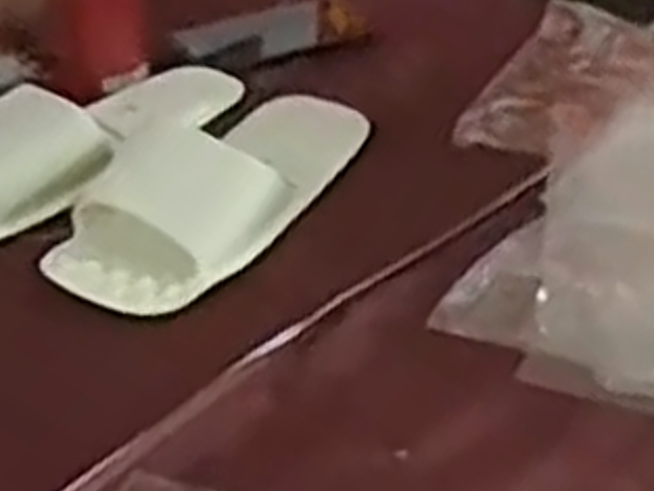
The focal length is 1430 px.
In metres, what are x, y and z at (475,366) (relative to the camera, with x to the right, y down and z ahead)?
(0.085, 0.070, 0.832)

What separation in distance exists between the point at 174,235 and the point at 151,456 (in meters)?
0.174

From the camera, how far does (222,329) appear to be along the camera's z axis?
2.866 ft

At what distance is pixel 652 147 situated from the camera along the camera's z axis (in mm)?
1001

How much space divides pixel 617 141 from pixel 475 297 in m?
0.200

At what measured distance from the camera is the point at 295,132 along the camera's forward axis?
1.035 m

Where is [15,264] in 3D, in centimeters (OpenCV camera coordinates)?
(-18.6, 1.3, 93.4)

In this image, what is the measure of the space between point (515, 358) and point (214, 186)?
0.762 feet

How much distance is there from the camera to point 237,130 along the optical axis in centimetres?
104.8

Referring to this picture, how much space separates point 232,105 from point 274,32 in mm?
93

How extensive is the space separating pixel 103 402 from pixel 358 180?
0.263 m

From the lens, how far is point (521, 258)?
898mm

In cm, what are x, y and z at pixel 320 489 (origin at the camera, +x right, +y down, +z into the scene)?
(-0.3, 13.0, 76.9)

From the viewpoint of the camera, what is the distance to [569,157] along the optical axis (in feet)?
3.138

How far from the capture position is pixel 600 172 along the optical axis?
942mm

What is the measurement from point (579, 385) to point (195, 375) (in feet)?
0.713

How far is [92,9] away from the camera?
1.168 metres

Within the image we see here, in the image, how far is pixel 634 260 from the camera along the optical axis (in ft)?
2.724
